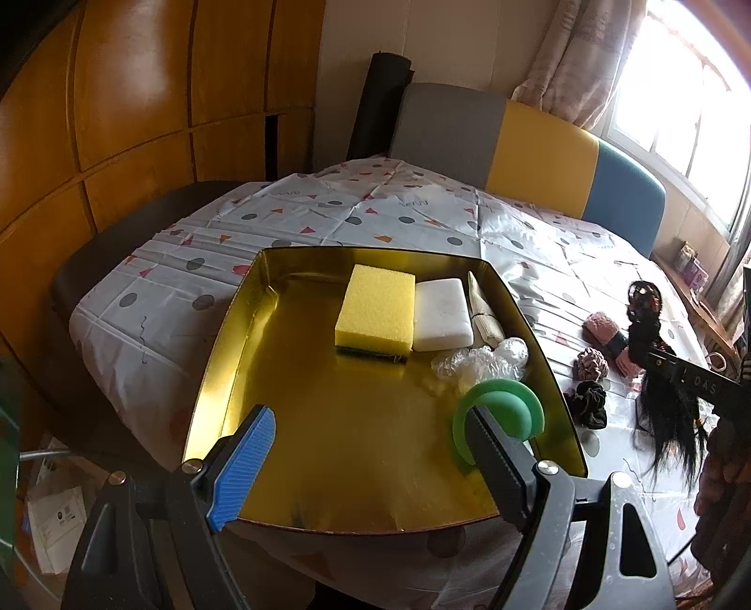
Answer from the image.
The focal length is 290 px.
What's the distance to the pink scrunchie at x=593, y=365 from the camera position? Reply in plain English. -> I'd say 25.6 centimetres.
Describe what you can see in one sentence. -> A shiny gold tray holding a yellow sponge, a white block, some clear crumpled plastic and a green round object sits on a bed with a patterned cover, with several hair accessories to the right and black gripper jaws in the foreground.
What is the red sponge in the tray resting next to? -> The sponge is yellow, not red, and it's resting next to a white block.
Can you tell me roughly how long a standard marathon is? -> A standard marathon is about 42.2 kilometres, or 26.2 miles, long.
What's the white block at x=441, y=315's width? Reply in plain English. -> roughly 5.4 centimetres
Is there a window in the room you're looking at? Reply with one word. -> Yes
